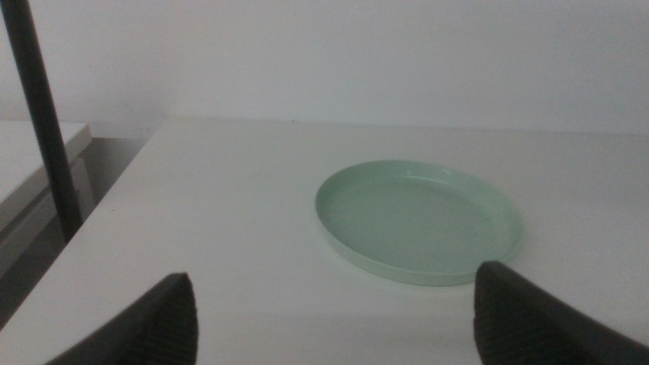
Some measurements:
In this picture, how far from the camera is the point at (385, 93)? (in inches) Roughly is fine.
About 24 in.
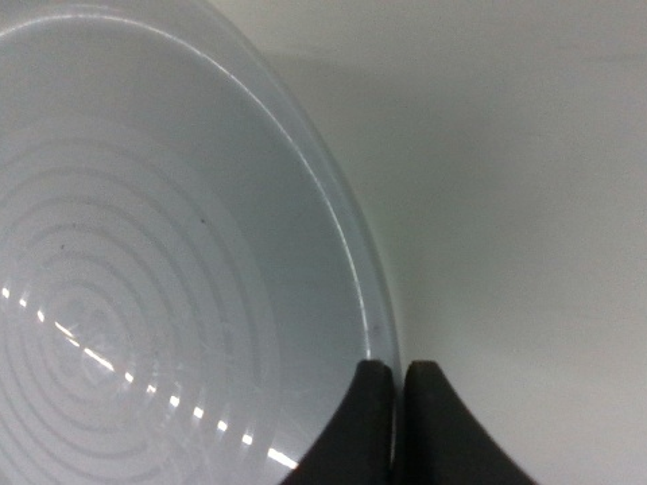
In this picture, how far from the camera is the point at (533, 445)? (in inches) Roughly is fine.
About 9 in.
